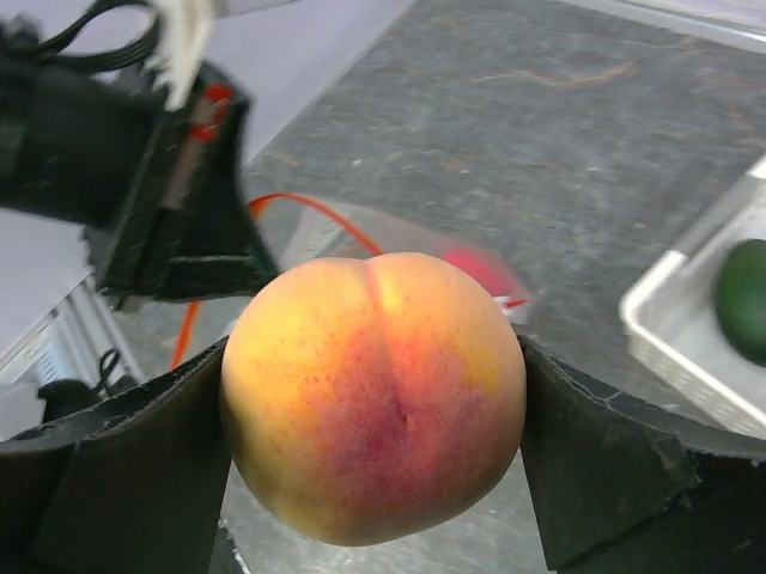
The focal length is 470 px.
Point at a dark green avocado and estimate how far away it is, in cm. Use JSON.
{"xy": [740, 284], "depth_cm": 33.2}
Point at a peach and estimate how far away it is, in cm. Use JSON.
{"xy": [374, 405], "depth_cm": 9.7}
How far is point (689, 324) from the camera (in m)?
0.377
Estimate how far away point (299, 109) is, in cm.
68.3
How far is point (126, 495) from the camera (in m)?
0.076
